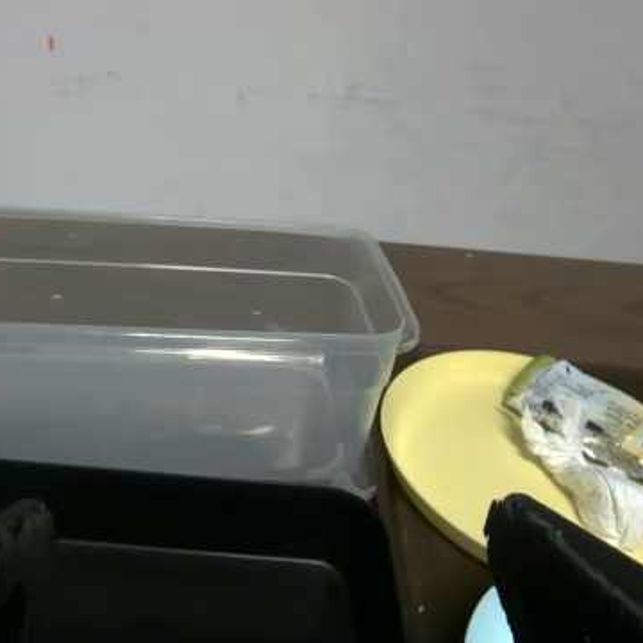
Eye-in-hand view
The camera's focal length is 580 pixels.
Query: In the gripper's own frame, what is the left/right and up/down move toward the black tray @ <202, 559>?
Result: Left by 31mm, down by 147mm.
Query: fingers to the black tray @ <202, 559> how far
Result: About 194mm.
